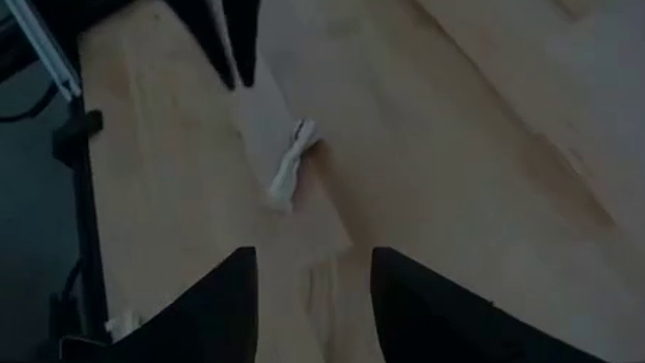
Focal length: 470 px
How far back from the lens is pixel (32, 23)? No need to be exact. 0.47 m.
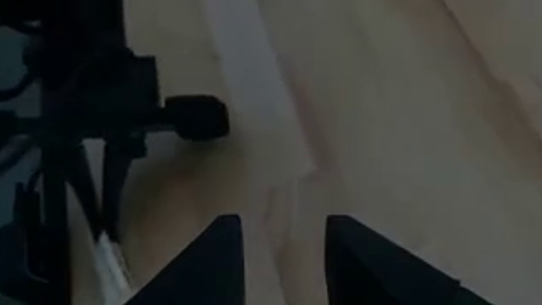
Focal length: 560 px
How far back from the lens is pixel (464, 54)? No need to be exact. 0.42 m.
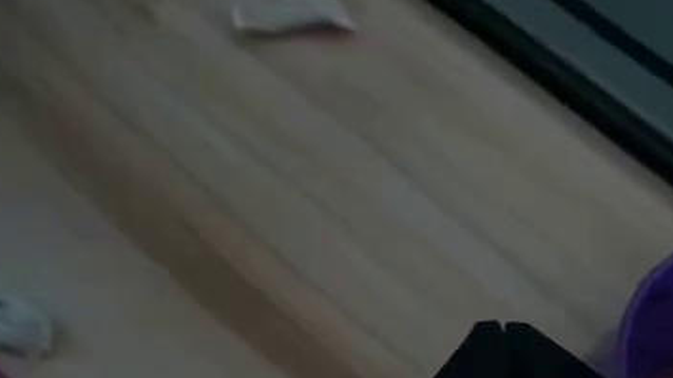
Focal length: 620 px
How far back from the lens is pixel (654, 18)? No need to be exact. 1.62 m.
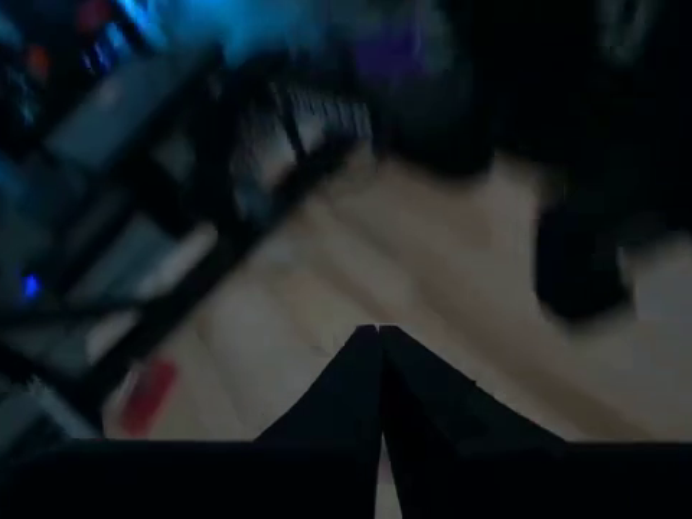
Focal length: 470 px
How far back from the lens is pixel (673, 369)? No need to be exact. 0.38 m.
